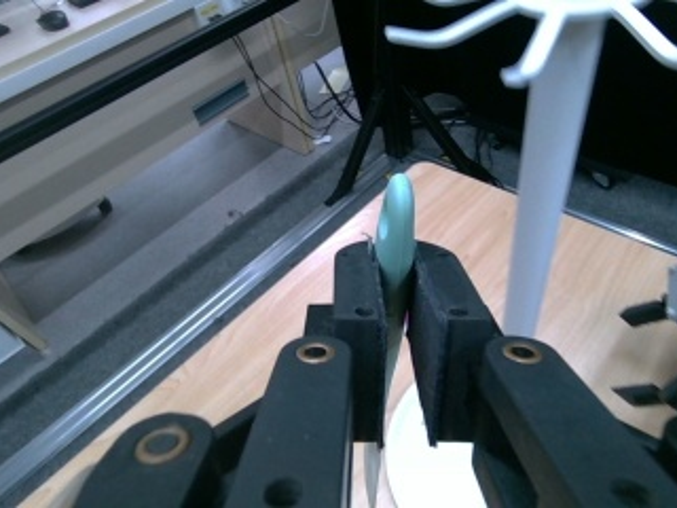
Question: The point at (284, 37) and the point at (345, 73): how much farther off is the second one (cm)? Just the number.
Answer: 70

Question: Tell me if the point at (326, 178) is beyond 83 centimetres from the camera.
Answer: Yes.

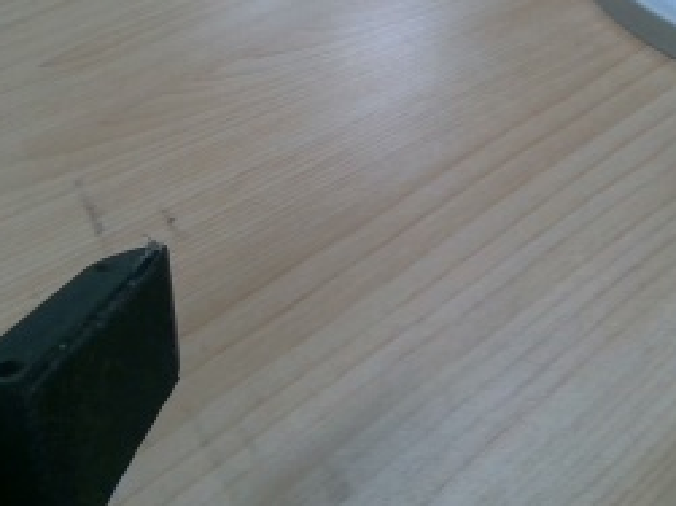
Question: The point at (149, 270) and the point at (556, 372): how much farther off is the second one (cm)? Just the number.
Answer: 6

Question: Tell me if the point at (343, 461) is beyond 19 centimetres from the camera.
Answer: No.

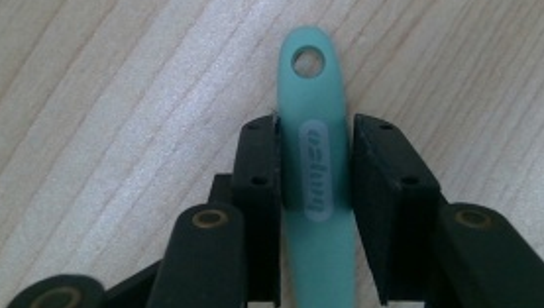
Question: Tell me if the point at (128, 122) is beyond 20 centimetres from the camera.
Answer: No.

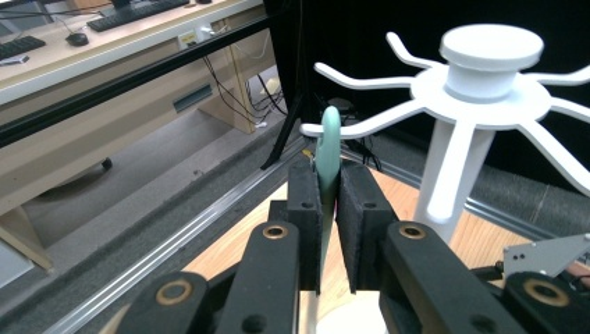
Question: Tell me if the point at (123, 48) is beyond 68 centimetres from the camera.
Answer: Yes.

